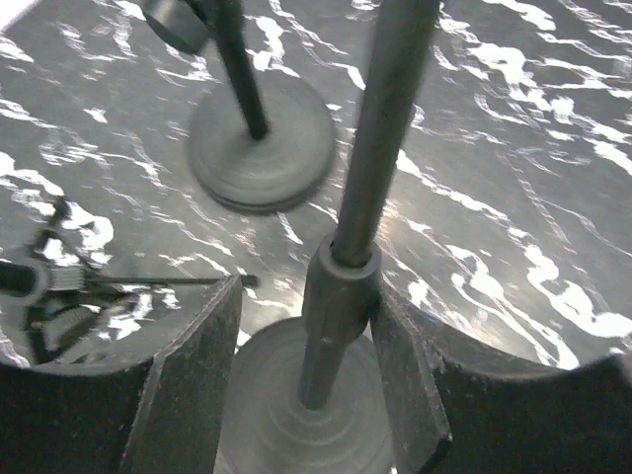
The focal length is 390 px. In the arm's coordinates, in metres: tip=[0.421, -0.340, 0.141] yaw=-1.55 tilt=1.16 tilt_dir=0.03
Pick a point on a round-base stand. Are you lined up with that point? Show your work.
Round-base stand: pixel (267, 175)
Spot straight below the gripper: (303, 287)
Gap right in the picture ≈ -0.030 m
Gap up in the picture ≈ 0.097 m
Picture right, in the arm's axes = (cos(yaw), sin(yaw)) = (cos(-1.55), sin(-1.55)) = (0.021, -1.000)
Picture up, in the arm's axes = (-sin(yaw), cos(yaw)) = (1.000, 0.021)
Move = gap right × picture right + gap up × picture up = -0.030 × (0.021, -1.000) + 0.097 × (1.000, 0.021) = (0.096, 0.032) m
Goal = tip + move = (0.421, -0.340) + (0.096, 0.032) = (0.517, -0.308) m
Length of the move = √(0.096² + 0.032²) = 0.101 m
Lined up (within 0.02 m)? 0.101 ≥ 0.02, so no
